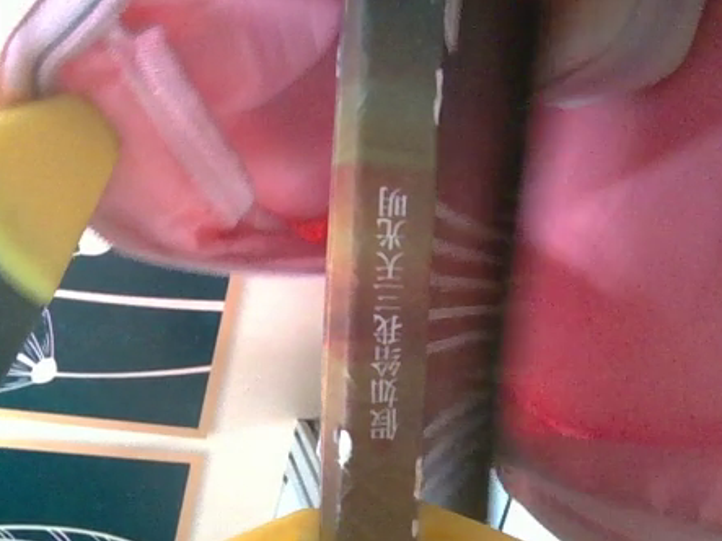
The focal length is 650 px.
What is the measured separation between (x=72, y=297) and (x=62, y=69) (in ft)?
1.804

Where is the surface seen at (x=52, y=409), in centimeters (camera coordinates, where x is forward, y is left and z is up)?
(64.4, 31.6, -14.3)

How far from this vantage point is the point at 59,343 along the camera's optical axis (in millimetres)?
630

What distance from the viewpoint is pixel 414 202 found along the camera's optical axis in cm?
6.4

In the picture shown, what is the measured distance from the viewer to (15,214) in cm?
11.7

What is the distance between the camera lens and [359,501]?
64 mm

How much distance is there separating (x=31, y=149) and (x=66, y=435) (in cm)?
62.0

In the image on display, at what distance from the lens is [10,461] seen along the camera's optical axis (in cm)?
64.5

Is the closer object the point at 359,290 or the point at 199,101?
the point at 359,290

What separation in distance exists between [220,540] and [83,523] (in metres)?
0.155

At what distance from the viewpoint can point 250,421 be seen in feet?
2.306

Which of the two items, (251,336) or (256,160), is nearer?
(256,160)

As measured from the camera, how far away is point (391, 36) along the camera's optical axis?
0.209 ft

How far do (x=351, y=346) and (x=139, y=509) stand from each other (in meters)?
0.729

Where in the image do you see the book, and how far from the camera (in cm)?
[383, 315], 6.4 cm

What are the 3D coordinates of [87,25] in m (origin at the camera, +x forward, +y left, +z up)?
(0.120, 0.051, 0.046)

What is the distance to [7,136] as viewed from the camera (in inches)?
4.62

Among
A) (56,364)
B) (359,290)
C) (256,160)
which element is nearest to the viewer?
(359,290)
